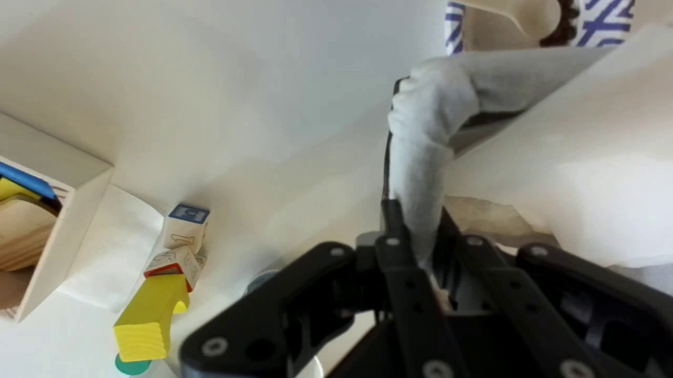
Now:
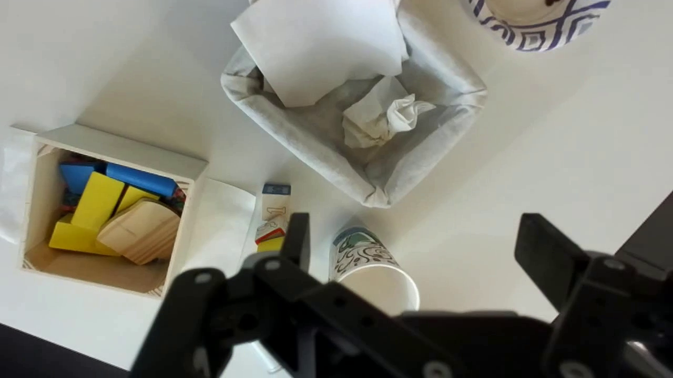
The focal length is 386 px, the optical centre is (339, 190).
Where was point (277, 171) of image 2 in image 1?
[199, 190]
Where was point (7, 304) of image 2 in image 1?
out of view
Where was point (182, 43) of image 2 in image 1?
[102, 20]
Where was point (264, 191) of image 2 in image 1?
[172, 213]
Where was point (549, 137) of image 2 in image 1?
hidden
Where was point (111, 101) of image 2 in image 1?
[1, 71]
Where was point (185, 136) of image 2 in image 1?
[90, 130]
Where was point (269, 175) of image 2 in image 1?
[188, 194]
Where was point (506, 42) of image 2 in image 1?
hidden
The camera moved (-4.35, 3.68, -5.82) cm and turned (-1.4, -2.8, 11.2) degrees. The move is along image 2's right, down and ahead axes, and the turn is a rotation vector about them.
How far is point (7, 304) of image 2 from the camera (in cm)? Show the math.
In image 1: out of view, so can't triangulate
Depth ~ 43.1 cm
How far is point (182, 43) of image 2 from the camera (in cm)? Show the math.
In image 1: (102, 20)
Lens distortion: small
Corrected for the turn = (102, 20) rotated by (1.4, 2.8, -11.2) degrees = (97, 61)
Shift in x = 97 - 182 = -85 px
Pixels from centre = 97 - 339 = -242 px
Depth = (focal length * move right - pixels from centre * move ahead) / shift = (386 * (-4.35) - (-242) * (-5.82)) / (-85) = (-1679.1 - 1408.44) / (-85) = -3087.54 / (-85) = 36.3 cm
